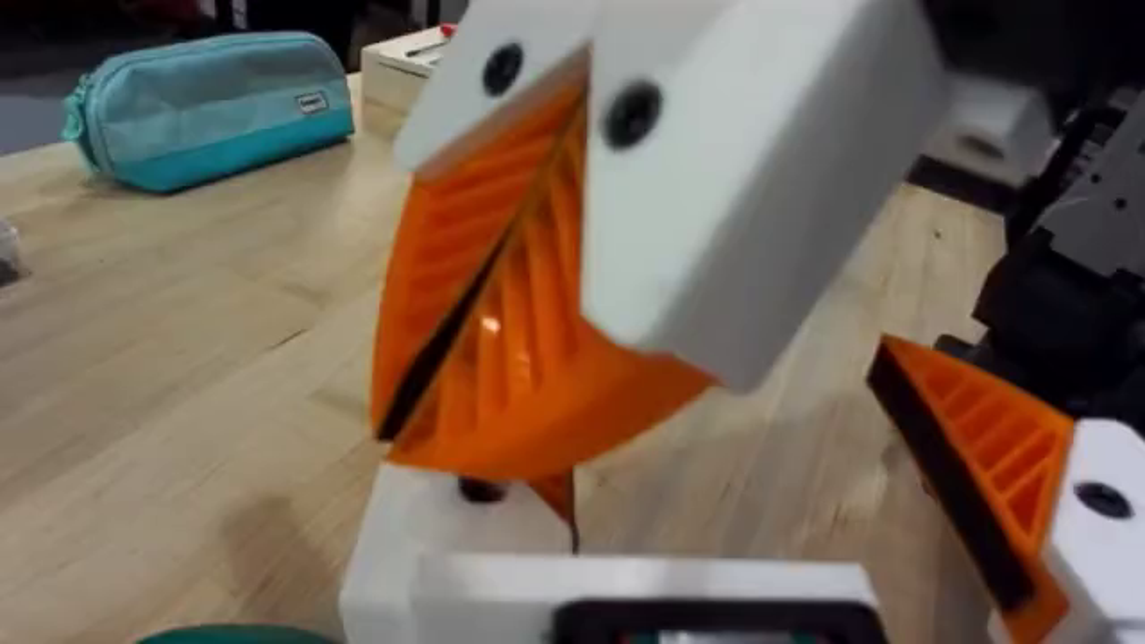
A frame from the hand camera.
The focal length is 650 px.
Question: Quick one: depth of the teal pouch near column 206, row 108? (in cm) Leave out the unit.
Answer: 51.3

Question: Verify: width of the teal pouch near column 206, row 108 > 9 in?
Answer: No.

